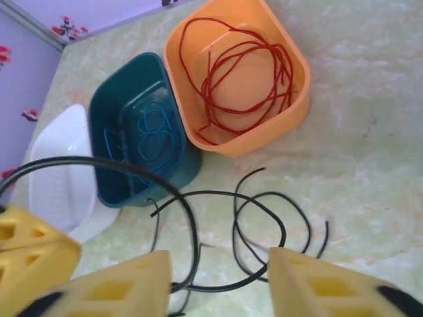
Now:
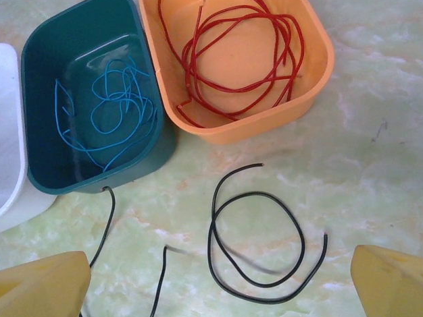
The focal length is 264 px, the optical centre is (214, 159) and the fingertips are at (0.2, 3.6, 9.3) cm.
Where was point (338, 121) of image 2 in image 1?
[333, 124]
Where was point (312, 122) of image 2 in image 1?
[310, 128]
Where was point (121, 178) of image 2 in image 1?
[163, 191]
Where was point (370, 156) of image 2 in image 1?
[363, 150]
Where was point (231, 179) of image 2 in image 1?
[246, 184]
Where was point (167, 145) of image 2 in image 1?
[194, 162]
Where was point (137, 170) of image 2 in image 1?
[174, 184]
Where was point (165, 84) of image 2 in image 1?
[186, 115]
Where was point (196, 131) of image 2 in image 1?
[210, 149]
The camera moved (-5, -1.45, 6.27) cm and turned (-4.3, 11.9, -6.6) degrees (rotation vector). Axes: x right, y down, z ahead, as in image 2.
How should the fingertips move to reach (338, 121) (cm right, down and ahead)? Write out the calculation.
In image 1: (333, 124)
Lens distortion: small
With the camera's turn undone = (333, 124) rotated by (4.3, -11.9, 6.6) degrees = (277, 117)
Parallax in x = 277 - 338 = -61 px
Pixels from centre = 277 - 214 = 63 px
Depth = (focal length * move right - pixels from centre * move ahead) / parallax = (264 * (-5) - 63 * 6.27) / (-61) = (-1320 - 395.01) / (-61) = -1715.01 / (-61) = 28.1 cm
Right of the camera ≈ 13.4 cm
Down from the camera ≈ -4.0 cm
From the fingertips = (right, down, depth) - fingertips = (13.4, -4.0, 28.1) - (0.2, 3.6, 9.3) = (13.2, -7.6, 18.8) cm
Would the fingertips close on that exact spot? no
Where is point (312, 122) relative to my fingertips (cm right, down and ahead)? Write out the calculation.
In image 1: (310, 128)
Lens distortion: small
With the camera's turn undone = (310, 128) rotated by (4.3, -11.9, 6.6) degrees = (256, 118)
Parallax in x = 256 - 312 = -56 px
Pixels from centre = 256 - 214 = 42 px
Depth = (focal length * move right - pixels from centre * move ahead) / parallax = (264 * (-5) - 42 * 6.27) / (-56) = (-1320 - 263.34) / (-56) = -1583.34 / (-56) = 28.3 cm
Right of the camera = (x - centre x) * depth / focal length = (312 - 214) * 28.3 / 264 = 10.5 cm
Down from the camera = (y - centre y) * depth / focal length = (122 - 159) * 28.3 / 264 = -4.0 cm
From the fingertips = (right, down, depth) - fingertips = (10.5, -4.0, 28.3) - (0.2, 3.6, 9.3) = (10.3, -7.6, 19.0) cm
Would the fingertips close on that exact spot? no
